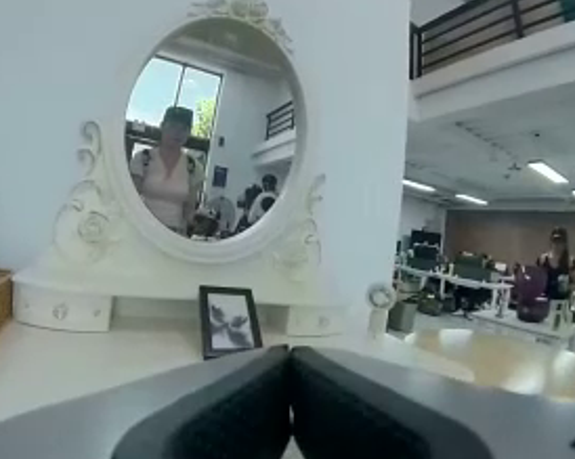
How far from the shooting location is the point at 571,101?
7.451 ft

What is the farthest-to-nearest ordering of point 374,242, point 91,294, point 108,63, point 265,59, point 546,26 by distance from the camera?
1. point 546,26
2. point 374,242
3. point 265,59
4. point 108,63
5. point 91,294

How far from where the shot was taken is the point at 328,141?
911 mm

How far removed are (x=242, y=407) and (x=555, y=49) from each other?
330.8 cm

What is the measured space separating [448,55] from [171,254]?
12.677 ft

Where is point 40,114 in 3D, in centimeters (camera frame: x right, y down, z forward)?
(-53.7, -23.6, 55.5)

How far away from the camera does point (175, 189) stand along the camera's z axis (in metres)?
0.749

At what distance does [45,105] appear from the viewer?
0.556m

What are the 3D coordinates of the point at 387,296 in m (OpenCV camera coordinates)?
(0.242, 0.167, 0.759)

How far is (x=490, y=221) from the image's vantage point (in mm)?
5905

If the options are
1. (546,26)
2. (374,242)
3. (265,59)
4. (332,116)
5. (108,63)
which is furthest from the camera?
(546,26)

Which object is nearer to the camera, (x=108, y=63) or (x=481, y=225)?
(x=108, y=63)

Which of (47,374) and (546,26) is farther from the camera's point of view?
(546,26)

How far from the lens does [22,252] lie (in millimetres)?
572

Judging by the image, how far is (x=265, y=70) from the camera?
82.8 centimetres

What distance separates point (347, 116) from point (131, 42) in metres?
0.654

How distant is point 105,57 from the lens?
1.957ft

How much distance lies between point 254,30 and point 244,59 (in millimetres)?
87

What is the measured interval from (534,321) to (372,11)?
3031 millimetres

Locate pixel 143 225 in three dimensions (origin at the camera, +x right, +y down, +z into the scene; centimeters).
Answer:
(-31.8, -0.5, 67.0)

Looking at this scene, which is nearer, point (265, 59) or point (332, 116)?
point (265, 59)

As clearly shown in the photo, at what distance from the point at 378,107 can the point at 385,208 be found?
0.353 metres

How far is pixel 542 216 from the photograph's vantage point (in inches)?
211.96
